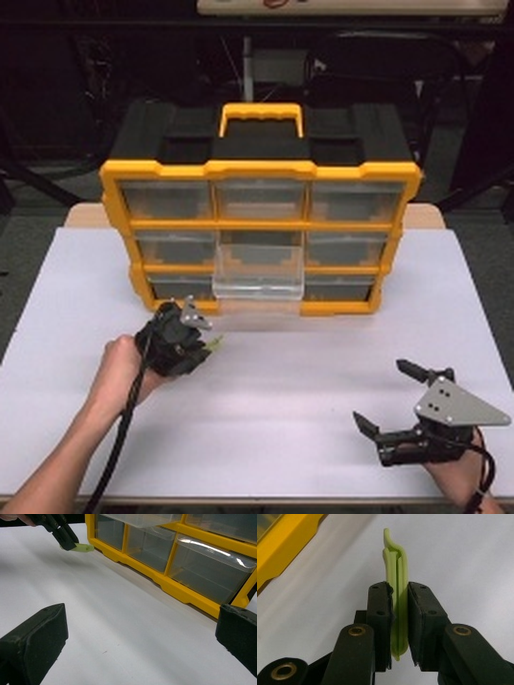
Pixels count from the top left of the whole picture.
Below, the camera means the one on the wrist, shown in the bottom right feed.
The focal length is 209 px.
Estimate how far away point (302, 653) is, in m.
0.156
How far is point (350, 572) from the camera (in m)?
0.166
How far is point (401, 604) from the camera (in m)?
0.097
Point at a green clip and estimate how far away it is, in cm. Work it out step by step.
Pixel: (398, 604)
Opposite edges: (393, 542), (402, 653)
Size in the image = sqrt((402 - 393)^2 + (653 - 542)^2) = 111 px
Real size ≈ 5.3 cm
Distance from the camera = focal length * real size / size in the image = 209 * 5.3 / 111 = 10.0 cm
